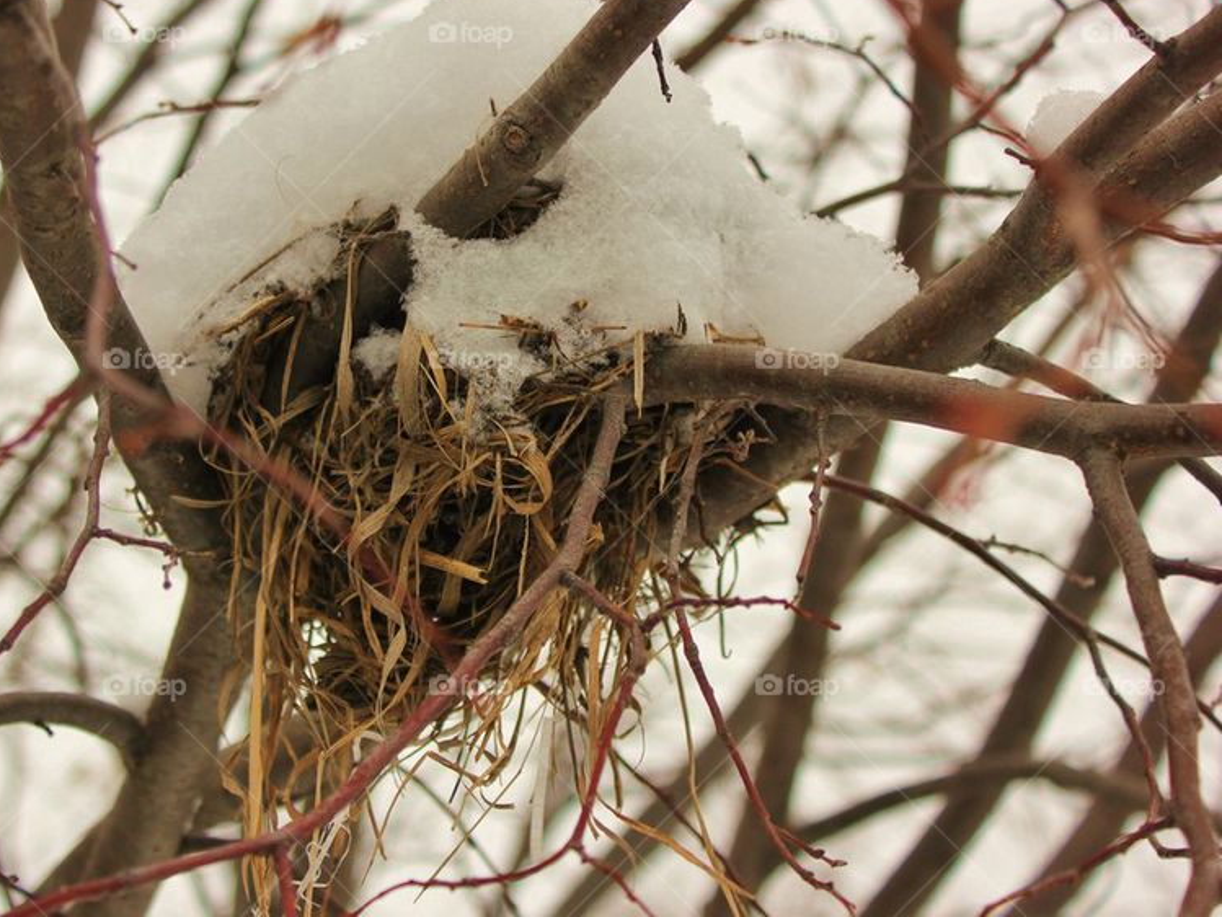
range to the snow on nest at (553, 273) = 388 millimetres
